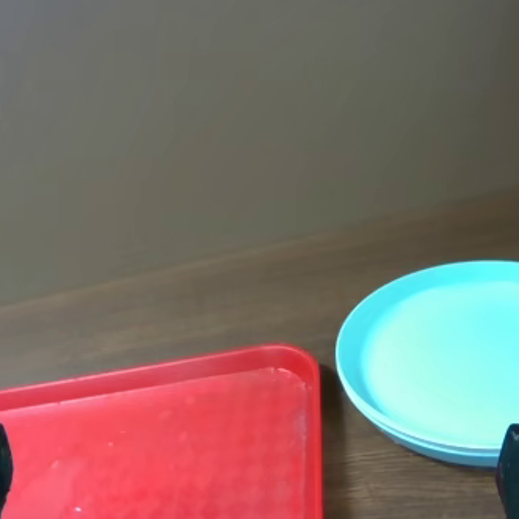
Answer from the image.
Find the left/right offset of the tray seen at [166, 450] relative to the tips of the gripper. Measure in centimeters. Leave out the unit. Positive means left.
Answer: 6.5
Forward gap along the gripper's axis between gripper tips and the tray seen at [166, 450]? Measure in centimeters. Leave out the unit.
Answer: 20.9
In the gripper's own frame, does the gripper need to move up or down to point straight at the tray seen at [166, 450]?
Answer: down
